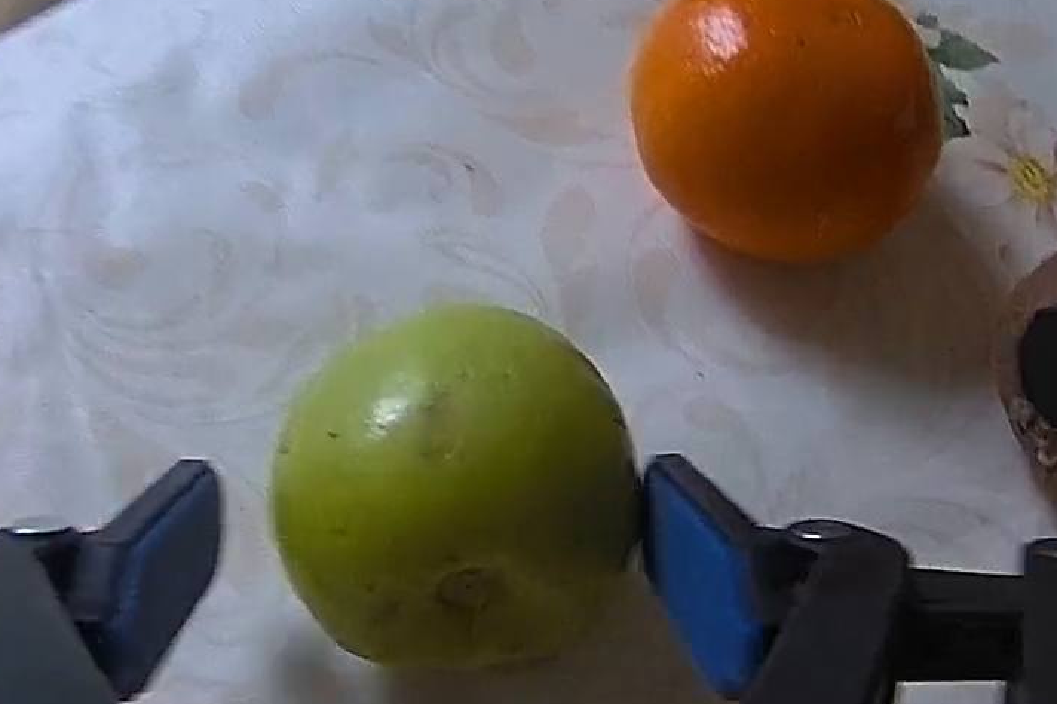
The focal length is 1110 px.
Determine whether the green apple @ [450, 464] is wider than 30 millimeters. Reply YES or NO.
YES.

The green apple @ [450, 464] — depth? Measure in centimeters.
13.2

